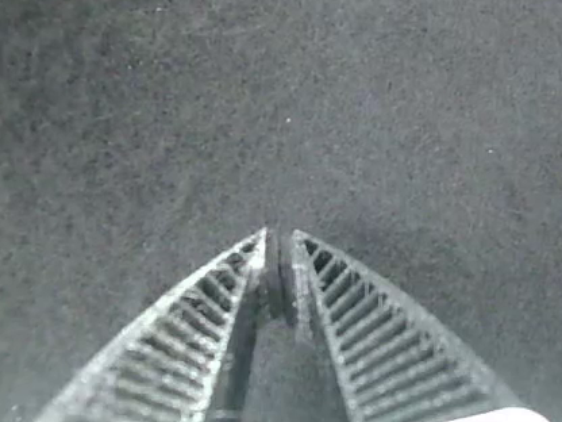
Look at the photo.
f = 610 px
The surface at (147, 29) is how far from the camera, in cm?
15.7 cm.
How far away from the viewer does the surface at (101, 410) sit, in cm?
8.9 cm.
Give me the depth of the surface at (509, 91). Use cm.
16.8 cm.
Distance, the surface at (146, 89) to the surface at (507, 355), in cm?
11.5 cm.
